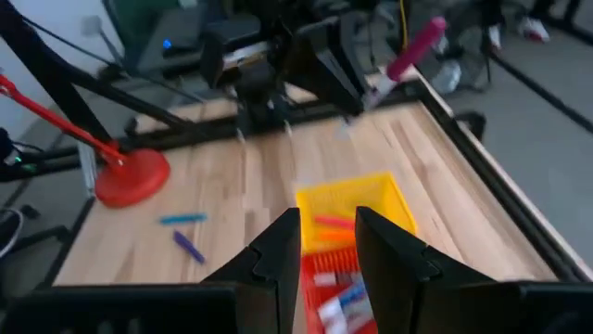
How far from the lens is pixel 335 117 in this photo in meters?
0.691

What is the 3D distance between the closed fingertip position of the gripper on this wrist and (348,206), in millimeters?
392

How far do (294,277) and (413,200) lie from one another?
44.9 cm

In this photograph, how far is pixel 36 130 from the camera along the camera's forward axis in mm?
2597

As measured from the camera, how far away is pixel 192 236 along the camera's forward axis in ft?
1.664

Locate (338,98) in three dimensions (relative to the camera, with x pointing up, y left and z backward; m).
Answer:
(0.055, -0.030, -0.244)

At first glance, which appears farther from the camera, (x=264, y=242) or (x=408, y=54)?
(x=408, y=54)

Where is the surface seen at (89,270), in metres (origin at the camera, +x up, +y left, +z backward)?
(-0.170, 0.349, -0.487)

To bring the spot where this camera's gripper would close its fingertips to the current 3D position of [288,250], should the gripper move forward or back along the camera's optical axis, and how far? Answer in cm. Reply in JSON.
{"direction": "back", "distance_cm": 3.6}

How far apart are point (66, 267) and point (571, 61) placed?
319.1 centimetres

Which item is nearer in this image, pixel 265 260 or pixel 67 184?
pixel 265 260

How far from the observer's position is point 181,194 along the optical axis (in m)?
0.583

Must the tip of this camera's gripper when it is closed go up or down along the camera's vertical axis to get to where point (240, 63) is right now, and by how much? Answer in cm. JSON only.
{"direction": "up", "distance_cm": 9.0}

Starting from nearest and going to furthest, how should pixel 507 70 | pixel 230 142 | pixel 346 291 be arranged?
pixel 346 291, pixel 230 142, pixel 507 70

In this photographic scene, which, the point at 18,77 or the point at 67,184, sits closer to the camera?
the point at 67,184

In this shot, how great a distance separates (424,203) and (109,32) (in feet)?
8.261

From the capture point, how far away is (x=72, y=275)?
48.5 cm

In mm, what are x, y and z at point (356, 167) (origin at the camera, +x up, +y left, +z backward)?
(-2, -103, -567)

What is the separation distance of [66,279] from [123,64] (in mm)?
2146

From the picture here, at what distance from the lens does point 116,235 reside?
53.3cm

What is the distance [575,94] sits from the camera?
1992 mm

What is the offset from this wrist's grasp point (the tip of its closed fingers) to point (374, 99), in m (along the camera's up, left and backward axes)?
(0.071, -0.047, -0.127)

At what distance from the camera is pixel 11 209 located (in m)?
1.680

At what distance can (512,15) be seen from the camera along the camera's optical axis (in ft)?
9.413

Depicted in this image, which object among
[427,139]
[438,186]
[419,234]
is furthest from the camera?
[427,139]

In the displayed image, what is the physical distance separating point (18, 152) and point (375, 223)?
92.9 centimetres

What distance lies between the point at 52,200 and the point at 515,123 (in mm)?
2976
